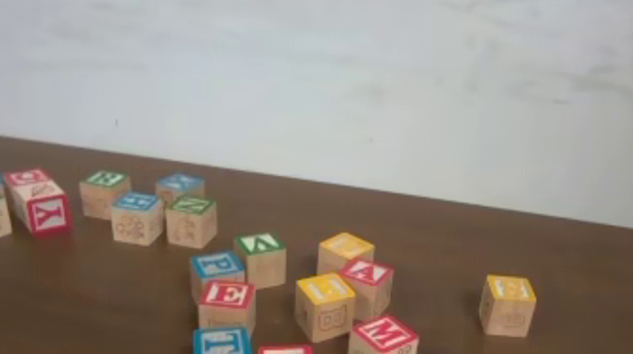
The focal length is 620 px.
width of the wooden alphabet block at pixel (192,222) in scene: 3.8 cm
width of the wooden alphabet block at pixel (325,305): 4.1 cm
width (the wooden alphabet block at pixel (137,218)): 3.7 cm
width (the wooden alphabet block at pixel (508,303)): 3.7 cm
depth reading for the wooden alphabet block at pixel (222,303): 37.6 cm
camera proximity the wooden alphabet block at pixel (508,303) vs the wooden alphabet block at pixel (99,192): The wooden alphabet block at pixel (508,303)
